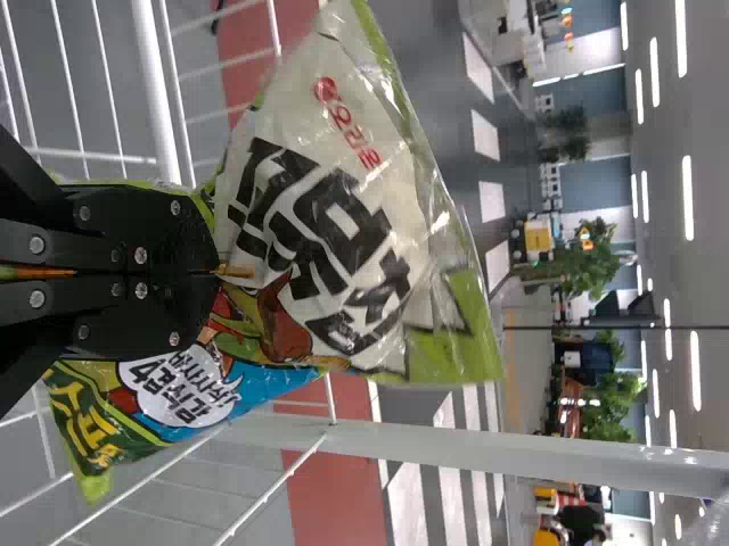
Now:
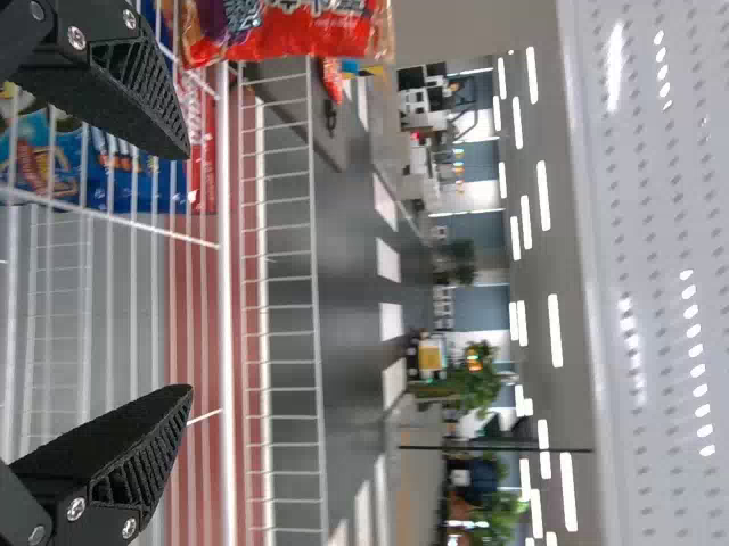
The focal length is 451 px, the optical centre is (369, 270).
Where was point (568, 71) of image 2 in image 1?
out of view
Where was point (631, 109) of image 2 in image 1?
out of view
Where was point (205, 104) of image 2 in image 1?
out of view
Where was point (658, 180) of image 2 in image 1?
out of view
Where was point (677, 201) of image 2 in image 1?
out of view
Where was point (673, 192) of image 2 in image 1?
out of view
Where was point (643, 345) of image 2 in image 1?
out of view
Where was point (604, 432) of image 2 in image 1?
out of view
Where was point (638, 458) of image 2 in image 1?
out of view
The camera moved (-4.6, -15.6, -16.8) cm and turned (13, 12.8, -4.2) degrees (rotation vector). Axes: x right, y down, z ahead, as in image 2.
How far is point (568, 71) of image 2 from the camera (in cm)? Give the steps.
Same point in image 1: out of view, so can't triangulate
Depth by eye ≈ 39.9 cm
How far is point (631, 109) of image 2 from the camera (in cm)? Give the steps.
Same point in image 1: out of view, so can't triangulate
Depth by eye ≈ 38.5 cm
